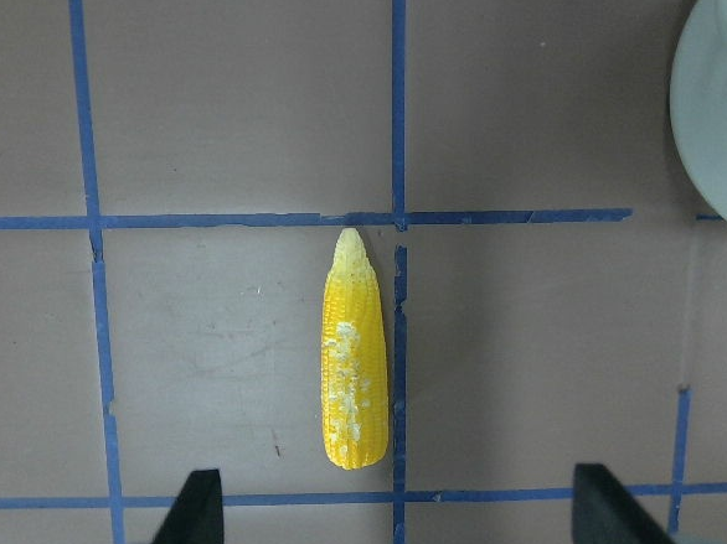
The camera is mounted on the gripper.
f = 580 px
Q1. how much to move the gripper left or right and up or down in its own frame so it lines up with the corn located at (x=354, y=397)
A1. 10 mm left, 57 mm down

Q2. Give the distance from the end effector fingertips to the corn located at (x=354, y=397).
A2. 251 mm

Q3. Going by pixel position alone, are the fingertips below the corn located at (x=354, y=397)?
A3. yes

